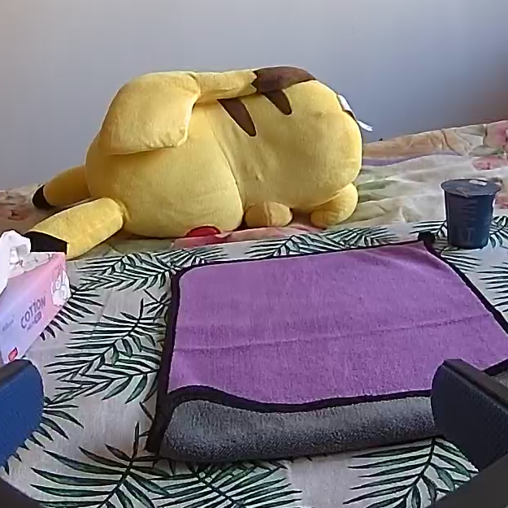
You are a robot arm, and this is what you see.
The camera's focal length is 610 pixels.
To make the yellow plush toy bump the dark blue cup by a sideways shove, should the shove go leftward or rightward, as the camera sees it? Rightward.
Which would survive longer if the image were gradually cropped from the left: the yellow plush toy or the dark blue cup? The dark blue cup.
